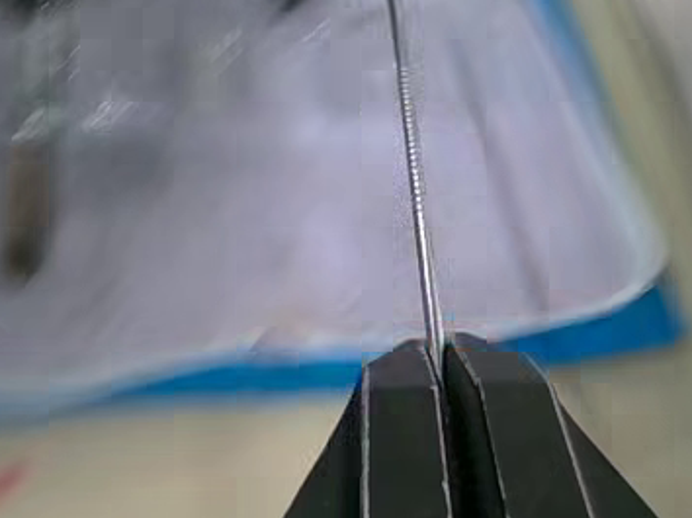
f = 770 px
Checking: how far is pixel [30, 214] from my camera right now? 18.3 cm.
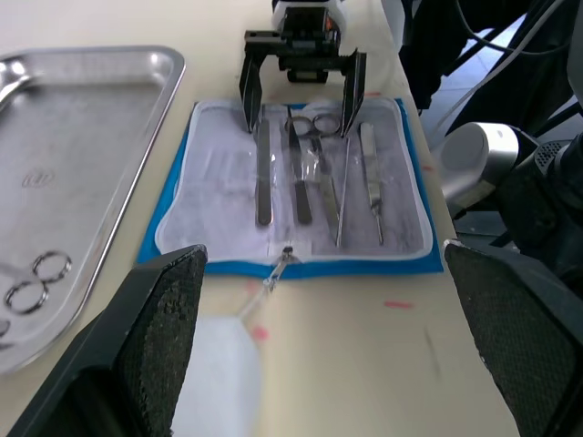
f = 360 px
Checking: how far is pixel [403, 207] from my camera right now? 23.5 cm.
